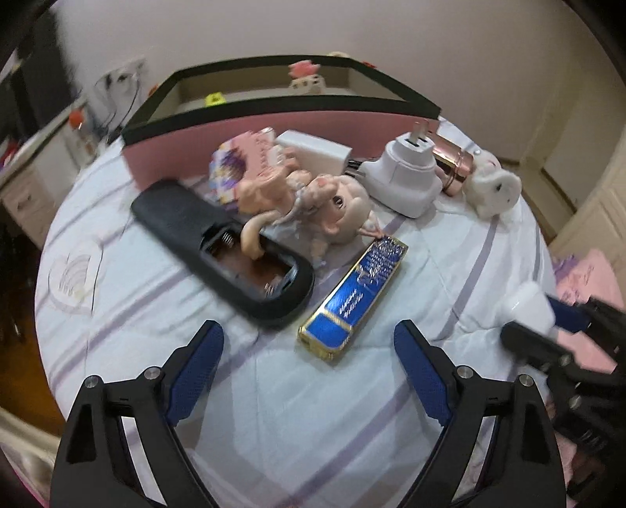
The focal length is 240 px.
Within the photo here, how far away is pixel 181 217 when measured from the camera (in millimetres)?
134

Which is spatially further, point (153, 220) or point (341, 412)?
point (153, 220)

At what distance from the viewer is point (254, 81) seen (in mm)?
290

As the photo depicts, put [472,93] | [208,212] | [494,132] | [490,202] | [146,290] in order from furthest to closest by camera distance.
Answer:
1. [494,132]
2. [472,93]
3. [490,202]
4. [208,212]
5. [146,290]

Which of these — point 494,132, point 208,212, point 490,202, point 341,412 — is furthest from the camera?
point 494,132

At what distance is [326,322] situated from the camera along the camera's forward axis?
103mm

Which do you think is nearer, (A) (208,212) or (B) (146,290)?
(B) (146,290)

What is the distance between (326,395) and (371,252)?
0.08 meters

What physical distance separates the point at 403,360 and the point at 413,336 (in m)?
0.01

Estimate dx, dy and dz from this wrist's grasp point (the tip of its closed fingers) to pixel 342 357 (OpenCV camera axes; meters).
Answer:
(0.017, 0.012, -0.026)

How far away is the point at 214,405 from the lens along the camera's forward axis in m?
0.09

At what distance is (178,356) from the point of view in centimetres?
7.6

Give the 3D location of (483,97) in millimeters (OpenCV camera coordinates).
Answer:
(1337, -1213, 1140)

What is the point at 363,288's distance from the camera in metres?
0.11

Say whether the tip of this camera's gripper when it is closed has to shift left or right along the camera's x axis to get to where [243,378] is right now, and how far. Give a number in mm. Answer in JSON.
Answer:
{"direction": "left", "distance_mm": 29}

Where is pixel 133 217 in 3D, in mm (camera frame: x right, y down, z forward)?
(-131, -30, 145)

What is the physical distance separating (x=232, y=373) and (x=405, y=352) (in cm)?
7.9

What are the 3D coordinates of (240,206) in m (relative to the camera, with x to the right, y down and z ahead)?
(-0.035, -0.026, 0.120)

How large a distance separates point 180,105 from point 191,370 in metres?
0.36

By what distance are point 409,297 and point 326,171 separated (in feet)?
0.30

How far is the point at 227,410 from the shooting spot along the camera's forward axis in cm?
8.6

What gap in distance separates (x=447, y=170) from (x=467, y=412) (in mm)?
179

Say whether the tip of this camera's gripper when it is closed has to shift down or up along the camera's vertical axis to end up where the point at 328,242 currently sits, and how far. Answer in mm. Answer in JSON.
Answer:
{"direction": "up", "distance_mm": 43}

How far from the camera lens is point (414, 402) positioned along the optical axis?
0.09 m

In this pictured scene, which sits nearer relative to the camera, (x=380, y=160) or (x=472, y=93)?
(x=380, y=160)

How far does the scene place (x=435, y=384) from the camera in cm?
6.8

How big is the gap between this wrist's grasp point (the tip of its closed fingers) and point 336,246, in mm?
46
